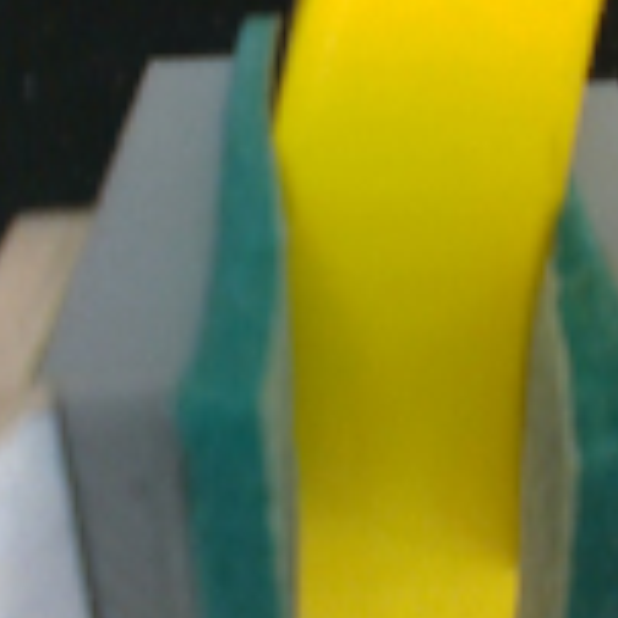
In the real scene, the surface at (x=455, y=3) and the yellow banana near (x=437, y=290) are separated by 1.8 centimetres, point to point.
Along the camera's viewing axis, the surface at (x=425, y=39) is 6.2 centimetres out.
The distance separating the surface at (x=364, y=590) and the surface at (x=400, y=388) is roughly 1.7 centimetres.
